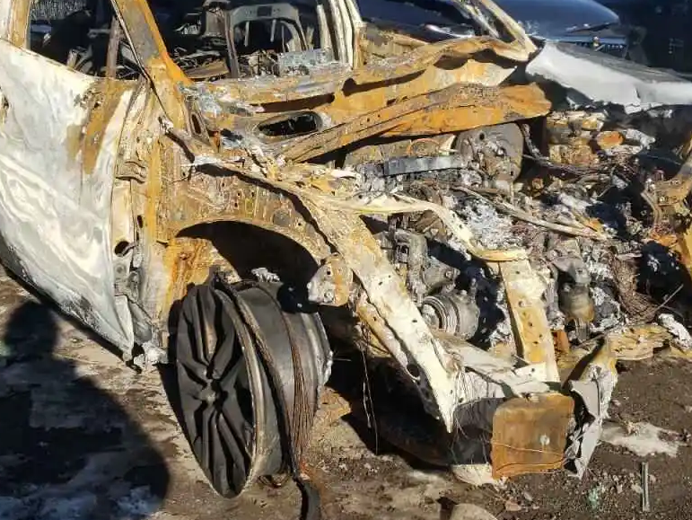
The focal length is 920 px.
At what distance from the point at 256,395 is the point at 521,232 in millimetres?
1195

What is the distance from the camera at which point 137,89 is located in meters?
3.14

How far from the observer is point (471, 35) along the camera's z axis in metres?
4.40

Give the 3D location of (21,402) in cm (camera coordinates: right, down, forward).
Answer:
(-129, 57, 370)

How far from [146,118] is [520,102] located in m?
1.75

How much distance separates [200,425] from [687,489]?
66.2 inches

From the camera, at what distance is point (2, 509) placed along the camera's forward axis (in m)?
3.05

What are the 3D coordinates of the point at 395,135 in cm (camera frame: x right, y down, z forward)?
(21, -52, 383)

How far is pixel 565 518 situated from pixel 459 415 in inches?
26.6

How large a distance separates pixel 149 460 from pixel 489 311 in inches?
52.0

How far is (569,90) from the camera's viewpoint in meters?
4.05

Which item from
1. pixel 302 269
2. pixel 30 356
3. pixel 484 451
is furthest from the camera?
pixel 30 356

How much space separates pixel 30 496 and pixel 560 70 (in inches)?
108

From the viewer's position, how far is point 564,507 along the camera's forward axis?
308 centimetres

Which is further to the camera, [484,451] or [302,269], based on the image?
[302,269]

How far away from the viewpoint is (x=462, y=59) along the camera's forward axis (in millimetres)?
4100

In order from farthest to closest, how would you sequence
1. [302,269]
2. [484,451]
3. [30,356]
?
1. [30,356]
2. [302,269]
3. [484,451]

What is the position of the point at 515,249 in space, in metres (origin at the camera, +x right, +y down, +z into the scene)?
(0.53, -0.03, 2.91)

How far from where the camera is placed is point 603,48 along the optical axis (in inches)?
300

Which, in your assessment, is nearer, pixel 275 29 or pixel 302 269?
pixel 302 269

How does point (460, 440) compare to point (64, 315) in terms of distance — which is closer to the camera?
point (460, 440)

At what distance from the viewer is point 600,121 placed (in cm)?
407

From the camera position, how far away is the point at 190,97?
312 centimetres
